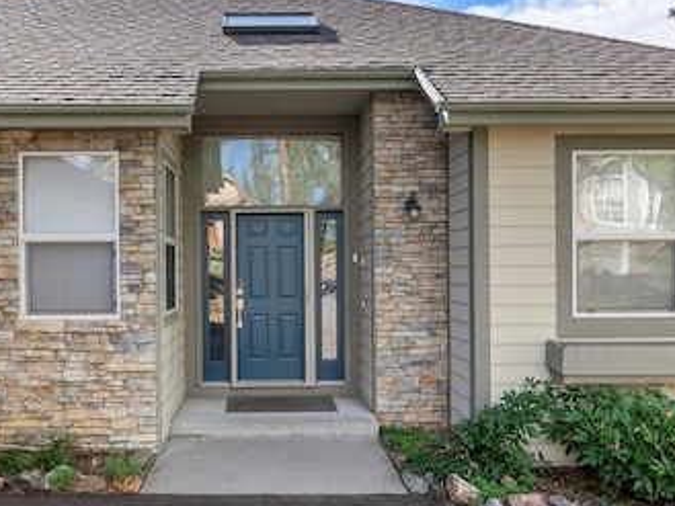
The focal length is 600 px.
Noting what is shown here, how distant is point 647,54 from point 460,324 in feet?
11.1

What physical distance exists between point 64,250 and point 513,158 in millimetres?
3780

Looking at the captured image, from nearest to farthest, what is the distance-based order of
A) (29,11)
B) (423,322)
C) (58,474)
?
1. (58,474)
2. (423,322)
3. (29,11)

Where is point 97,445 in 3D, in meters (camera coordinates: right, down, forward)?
(-2.01, 1.61, 4.77)

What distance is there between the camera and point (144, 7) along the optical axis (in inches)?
289

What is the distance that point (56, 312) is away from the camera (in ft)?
16.0

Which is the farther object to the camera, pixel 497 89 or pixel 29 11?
pixel 29 11

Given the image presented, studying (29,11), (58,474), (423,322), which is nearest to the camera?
(58,474)

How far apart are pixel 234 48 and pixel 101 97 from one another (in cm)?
183

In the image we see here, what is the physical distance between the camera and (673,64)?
6.14 meters

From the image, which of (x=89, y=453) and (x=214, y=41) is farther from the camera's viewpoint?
(x=214, y=41)

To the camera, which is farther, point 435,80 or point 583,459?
point 435,80

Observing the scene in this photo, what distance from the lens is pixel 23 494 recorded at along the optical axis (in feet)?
13.0

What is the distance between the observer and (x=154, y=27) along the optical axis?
665 centimetres

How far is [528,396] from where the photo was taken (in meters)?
4.72

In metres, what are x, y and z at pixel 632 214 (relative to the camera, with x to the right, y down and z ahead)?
(2.35, -0.30, 5.22)

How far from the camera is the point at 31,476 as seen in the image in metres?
4.06

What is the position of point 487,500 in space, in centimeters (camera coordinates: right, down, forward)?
(97, 165, 405)

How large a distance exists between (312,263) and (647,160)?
128 inches

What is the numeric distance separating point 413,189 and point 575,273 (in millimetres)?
1618

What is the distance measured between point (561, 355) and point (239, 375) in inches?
134

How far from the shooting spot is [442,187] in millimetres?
5928

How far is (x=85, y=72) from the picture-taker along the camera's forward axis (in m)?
5.29
